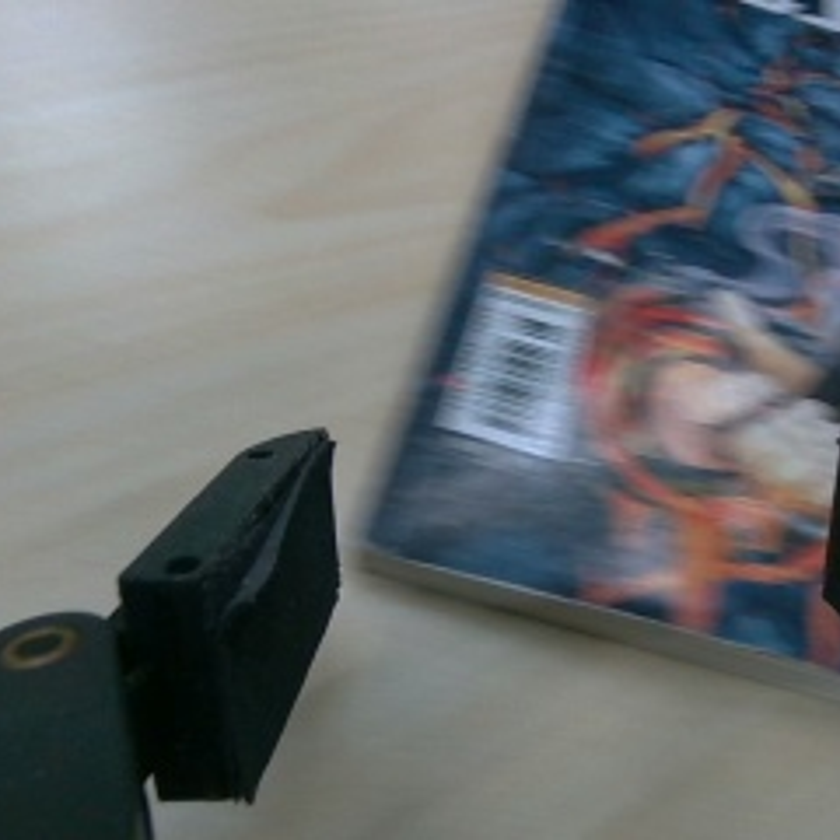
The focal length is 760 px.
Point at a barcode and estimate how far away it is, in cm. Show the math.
Pixel: (505, 404)
Edge pixels: (460, 353), (571, 385)
Apparent size = √((571 - 460)² + (385 - 353)²) = 116 px
Actual size ≈ 2.3 cm
Depth = focal length × actual size / apparent size = 760 × 2.3 / 116 = 15.1 cm
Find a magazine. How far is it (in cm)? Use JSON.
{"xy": [831, 225], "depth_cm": 19.0}
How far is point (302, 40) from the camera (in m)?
0.200
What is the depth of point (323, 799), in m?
0.110
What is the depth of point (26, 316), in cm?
14.0
